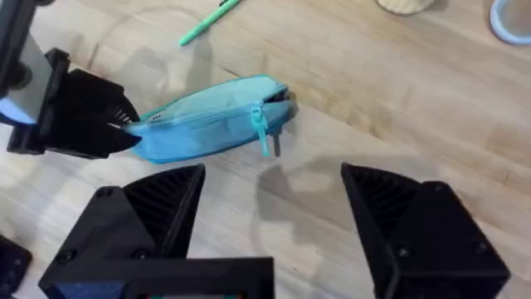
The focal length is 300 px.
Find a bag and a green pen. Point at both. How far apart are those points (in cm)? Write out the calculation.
Bag: at (227, 115), depth ≈ 35.8 cm
Green pen: at (214, 16), depth ≈ 45.3 cm
Gap in the image plane ≈ 16.1 cm
Depth gap = 45.3 − 35.8 = 9.5 cm
Straight-line distance = √(gap in the image plane² + depth gap²) = √(16.1² + 9.5²) = 18.7 cm
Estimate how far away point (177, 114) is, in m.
0.364
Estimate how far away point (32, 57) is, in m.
0.259
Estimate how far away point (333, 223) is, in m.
0.424
